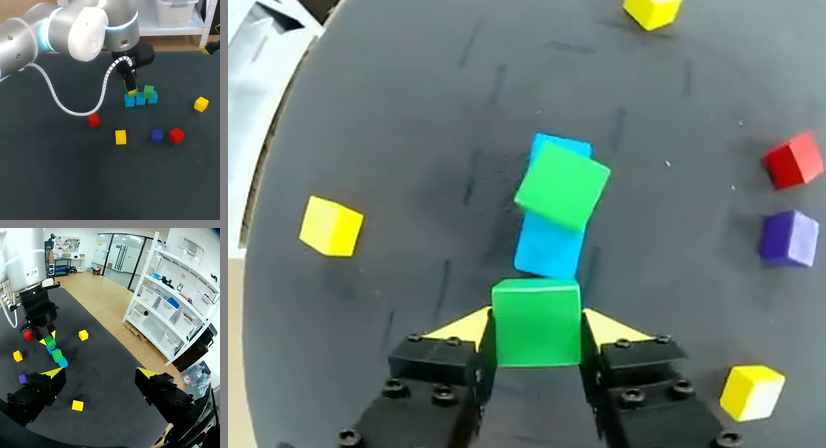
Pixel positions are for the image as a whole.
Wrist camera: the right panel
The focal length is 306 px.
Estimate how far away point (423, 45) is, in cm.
20.9
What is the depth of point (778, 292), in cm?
15.8
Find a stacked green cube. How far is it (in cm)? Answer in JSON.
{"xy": [561, 187], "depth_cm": 12.2}
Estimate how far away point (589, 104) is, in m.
0.190
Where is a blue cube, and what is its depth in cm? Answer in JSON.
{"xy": [547, 248], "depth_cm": 14.7}
